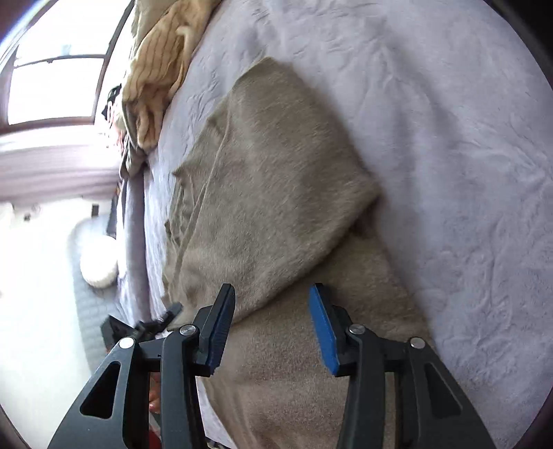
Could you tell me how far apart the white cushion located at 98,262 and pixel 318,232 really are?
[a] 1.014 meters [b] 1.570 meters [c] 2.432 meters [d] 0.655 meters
b

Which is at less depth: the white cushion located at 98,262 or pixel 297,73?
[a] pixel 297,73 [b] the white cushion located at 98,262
a

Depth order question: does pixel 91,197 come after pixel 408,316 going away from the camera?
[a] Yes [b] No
a

